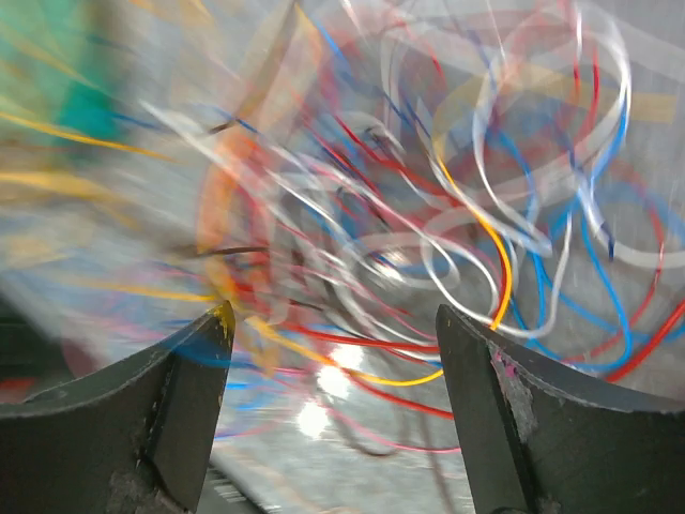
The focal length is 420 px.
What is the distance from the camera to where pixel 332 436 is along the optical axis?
0.798ft

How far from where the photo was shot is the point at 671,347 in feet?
0.622

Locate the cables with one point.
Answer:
(428, 214)

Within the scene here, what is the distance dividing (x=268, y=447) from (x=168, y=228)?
16.8 centimetres

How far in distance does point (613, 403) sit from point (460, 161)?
0.185 metres

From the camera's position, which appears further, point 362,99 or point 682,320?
point 362,99

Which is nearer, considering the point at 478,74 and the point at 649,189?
the point at 649,189

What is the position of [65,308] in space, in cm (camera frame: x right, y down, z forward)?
(-22.3, 4.1, 33.6)

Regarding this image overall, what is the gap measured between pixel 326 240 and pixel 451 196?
0.254 ft

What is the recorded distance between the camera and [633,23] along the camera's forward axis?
0.690ft

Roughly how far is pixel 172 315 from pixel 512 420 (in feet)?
0.854

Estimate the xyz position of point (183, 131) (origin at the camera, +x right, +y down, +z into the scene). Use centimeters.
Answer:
(-11.7, -9.5, 31.1)

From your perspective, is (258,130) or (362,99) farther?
(258,130)

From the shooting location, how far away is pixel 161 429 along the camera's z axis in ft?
0.289

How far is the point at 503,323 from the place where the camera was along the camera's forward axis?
0.707 feet

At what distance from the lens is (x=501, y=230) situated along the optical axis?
22.1 cm

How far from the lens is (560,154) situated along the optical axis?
8.43 inches

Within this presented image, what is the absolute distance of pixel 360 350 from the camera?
24.2cm
